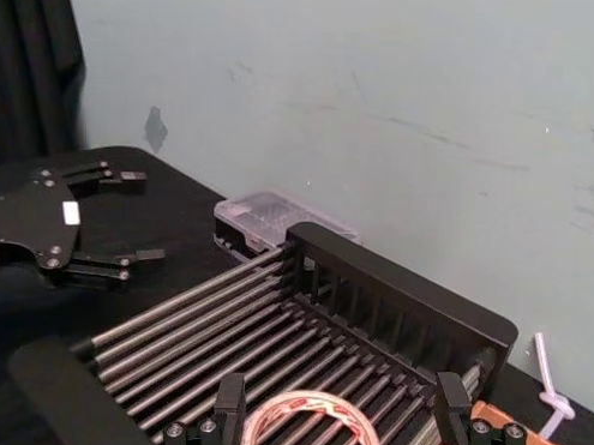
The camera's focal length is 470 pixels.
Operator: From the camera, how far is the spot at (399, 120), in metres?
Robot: 0.449 metres.
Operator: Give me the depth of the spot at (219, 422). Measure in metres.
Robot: 0.157 metres.
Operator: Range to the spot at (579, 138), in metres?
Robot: 0.339 metres.
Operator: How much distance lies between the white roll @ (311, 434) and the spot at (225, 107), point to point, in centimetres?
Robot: 44.3 centimetres.
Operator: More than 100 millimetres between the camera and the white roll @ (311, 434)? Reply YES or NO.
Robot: YES.
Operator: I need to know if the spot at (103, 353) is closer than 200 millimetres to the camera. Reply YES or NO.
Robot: NO.
